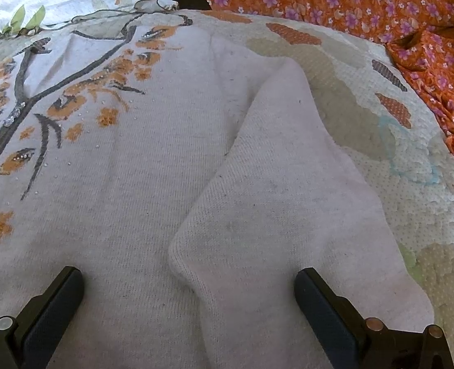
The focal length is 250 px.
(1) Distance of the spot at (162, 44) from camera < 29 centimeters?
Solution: yep
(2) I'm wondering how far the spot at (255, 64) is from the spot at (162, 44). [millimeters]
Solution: I get 98 millimeters.
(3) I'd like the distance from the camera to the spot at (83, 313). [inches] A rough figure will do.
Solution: Its depth is about 3 inches.
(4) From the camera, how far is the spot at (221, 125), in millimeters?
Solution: The spot at (221, 125) sits about 171 millimeters away.
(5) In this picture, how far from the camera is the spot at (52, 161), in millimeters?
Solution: The camera is 126 millimeters from the spot at (52, 161).
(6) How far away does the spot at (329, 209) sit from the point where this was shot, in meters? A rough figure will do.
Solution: Somewhere near 0.13 meters.
